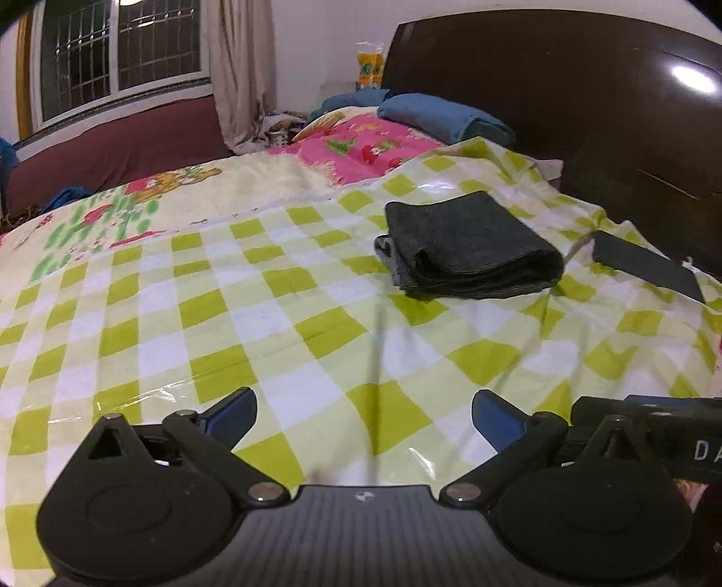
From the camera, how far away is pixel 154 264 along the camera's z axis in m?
0.440

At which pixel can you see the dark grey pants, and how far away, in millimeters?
(465, 246), 406 millimeters

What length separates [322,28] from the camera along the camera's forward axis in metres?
1.664

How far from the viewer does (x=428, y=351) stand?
30.7 cm

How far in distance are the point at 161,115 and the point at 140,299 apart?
6.135ft

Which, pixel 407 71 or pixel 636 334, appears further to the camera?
pixel 407 71

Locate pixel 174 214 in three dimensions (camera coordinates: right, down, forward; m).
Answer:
(-0.400, -0.211, 0.609)

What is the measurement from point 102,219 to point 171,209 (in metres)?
0.231

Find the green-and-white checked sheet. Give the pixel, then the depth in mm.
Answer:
(271, 316), 346 mm

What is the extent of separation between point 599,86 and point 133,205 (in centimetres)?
121.2

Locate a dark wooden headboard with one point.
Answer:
(564,100)

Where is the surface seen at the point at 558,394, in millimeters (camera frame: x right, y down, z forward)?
(164, 68, 244)

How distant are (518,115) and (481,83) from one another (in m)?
0.186

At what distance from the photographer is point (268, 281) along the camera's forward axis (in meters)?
0.406

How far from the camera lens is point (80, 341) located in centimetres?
29.9

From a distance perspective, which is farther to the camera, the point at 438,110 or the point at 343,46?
the point at 343,46

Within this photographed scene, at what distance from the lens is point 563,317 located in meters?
0.331

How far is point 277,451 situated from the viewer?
21.4cm

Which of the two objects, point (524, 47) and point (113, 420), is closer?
point (113, 420)

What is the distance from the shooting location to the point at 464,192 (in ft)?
2.063

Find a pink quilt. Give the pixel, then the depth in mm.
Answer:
(370, 145), 780 mm
